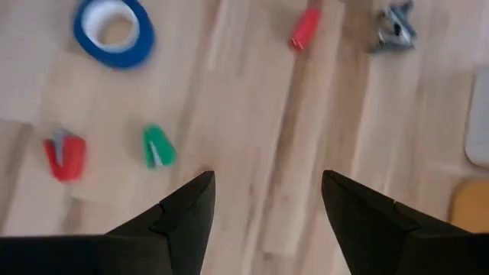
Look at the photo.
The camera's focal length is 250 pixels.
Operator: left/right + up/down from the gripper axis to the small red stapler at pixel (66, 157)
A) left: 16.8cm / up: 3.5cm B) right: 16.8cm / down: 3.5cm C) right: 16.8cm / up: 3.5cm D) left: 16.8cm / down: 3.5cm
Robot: D)
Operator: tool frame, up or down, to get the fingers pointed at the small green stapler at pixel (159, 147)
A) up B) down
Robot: B)
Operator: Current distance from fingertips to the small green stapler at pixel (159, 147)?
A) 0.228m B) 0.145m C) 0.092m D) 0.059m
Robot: B)
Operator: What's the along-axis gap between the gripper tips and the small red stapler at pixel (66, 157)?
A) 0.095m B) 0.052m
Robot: A)
